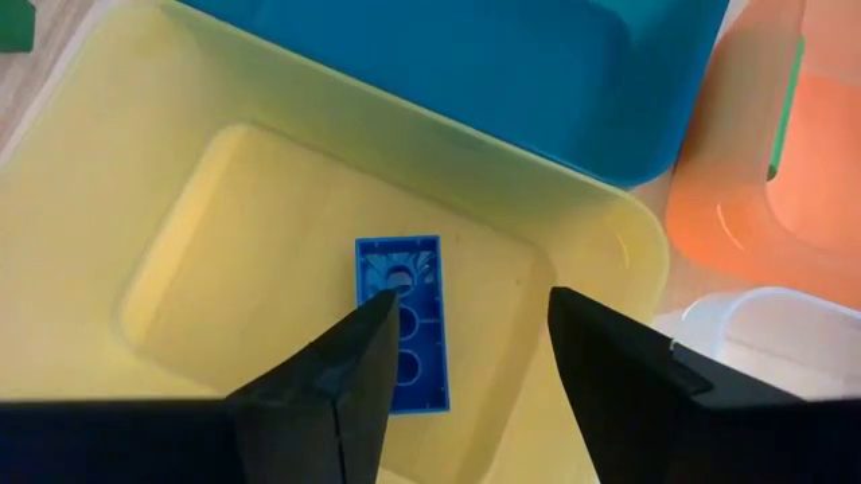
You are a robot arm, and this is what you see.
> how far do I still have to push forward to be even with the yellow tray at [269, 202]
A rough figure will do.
9cm
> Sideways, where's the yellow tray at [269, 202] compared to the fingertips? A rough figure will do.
Left by 8cm
